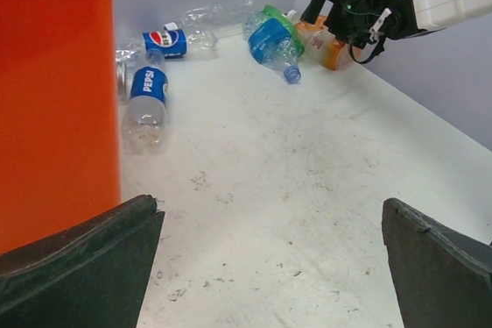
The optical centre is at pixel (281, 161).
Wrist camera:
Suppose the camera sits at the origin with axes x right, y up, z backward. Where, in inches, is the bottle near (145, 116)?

(-8.0, 2.6, -22.1)

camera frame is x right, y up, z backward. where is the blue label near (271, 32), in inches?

(-0.8, 10.6, -31.3)

